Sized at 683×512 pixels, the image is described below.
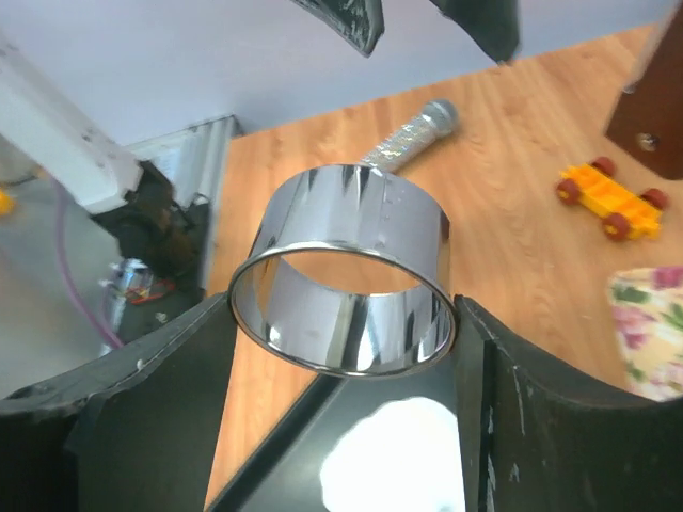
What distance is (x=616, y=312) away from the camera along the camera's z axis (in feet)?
1.352

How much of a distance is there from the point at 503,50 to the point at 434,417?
0.306 metres

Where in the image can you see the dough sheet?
[403,459]

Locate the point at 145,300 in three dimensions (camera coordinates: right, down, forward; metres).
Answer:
(-0.247, 0.056, 0.584)

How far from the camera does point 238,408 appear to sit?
0.470m

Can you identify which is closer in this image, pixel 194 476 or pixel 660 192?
pixel 194 476

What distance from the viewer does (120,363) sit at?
0.294 ft

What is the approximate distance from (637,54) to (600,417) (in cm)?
72.1

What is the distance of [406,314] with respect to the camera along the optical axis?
0.533ft

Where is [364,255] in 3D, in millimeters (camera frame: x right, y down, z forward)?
(6, 0, 117)

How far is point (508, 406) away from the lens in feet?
0.284

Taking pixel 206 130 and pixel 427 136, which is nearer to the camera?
pixel 427 136

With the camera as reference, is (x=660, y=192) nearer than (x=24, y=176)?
Yes

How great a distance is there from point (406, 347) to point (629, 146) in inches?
19.28

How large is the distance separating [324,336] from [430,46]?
2.155 ft

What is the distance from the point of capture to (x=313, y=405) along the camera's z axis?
44.0 cm

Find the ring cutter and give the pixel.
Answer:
(345, 272)

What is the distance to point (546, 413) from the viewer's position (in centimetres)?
6.7

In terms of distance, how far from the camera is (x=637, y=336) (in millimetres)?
393
